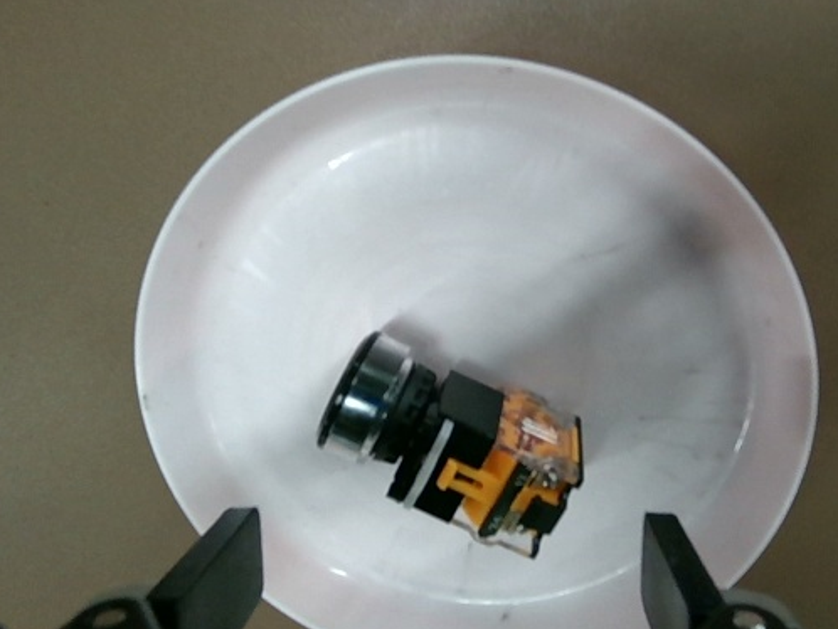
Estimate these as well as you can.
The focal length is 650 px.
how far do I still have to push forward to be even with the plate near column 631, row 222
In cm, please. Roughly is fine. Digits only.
2
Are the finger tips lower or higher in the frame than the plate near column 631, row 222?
lower
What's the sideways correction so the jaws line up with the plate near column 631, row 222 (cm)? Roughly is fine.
right 5
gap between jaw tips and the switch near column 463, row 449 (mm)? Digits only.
20
